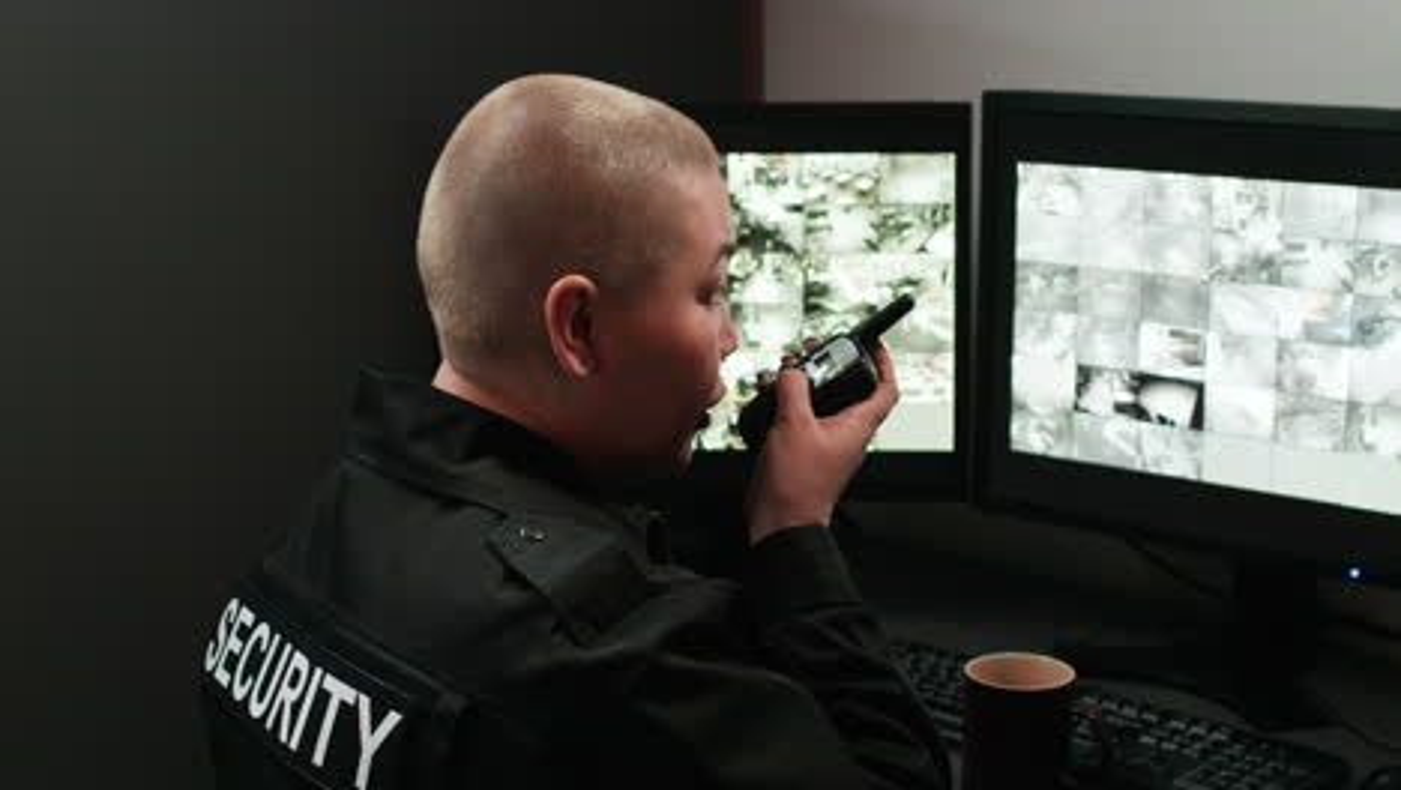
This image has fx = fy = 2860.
- the computer monitor at pixel 851,264 camera distance: 2.41 metres
- the monitor stand at pixel 1234,650 distance from lens: 2.27 metres
- the spot at pixel 1106,477 vs the spot at pixel 570,480 farther: the spot at pixel 1106,477
- distance the computer monitor at pixel 851,264 to the monitor stand at pixel 1234,650: 0.45 metres
